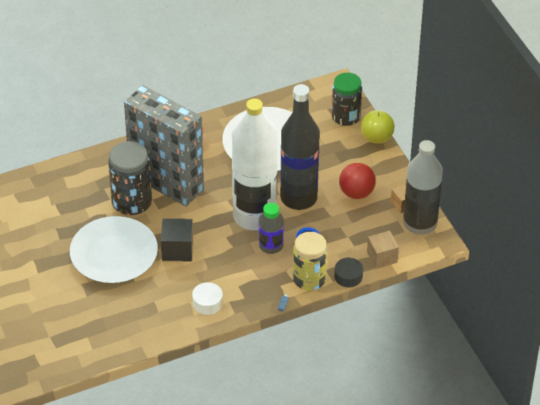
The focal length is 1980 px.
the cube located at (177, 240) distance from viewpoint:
3.85 meters
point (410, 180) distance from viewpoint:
3.85 meters
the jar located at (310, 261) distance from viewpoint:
3.77 meters
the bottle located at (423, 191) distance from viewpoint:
3.85 meters
